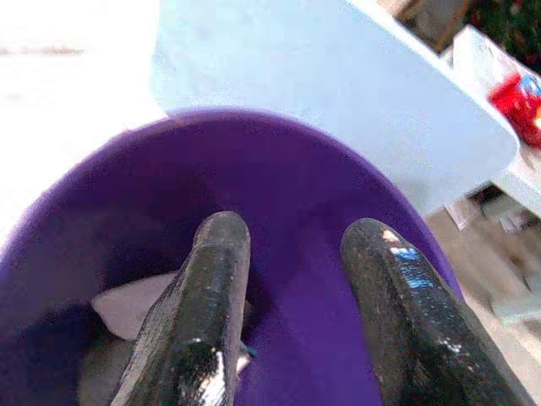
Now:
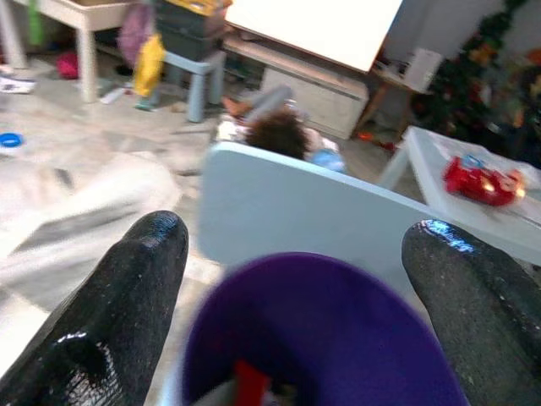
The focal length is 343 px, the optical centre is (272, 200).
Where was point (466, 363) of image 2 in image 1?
on the gripper
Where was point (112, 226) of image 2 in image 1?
[72, 55]
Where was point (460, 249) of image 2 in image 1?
on the gripper
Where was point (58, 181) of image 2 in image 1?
out of view
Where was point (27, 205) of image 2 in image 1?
out of view
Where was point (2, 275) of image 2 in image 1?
out of view
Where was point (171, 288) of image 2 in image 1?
on the gripper
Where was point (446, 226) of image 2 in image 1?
on the gripper
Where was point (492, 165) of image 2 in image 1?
out of view
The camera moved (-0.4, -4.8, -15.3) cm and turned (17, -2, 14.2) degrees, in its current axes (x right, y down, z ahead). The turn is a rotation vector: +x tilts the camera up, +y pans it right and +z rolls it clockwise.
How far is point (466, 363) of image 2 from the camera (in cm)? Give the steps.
Match in image 1: it moves with the camera, so can't triangulate
Depth ≈ 7.4 cm
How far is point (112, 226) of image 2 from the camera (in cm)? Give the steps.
Match in image 1: (72, 55)
Lens distortion: small
Corrected for the turn = (72, 55) rotated by (-17, 2, -14.2) degrees = (83, 212)
Parallax in x = 83 - 112 = -29 px
Pixels from centre = 83 - 272 = -189 px
Depth = (focal length * move right - pixels from centre * move ahead) / parallax = (343 * (-0.4) - (-189) * (-15.3)) / (-29) = (-137.2 - 2891.7) / (-29) = -3028.9 / (-29) = 104.4 cm
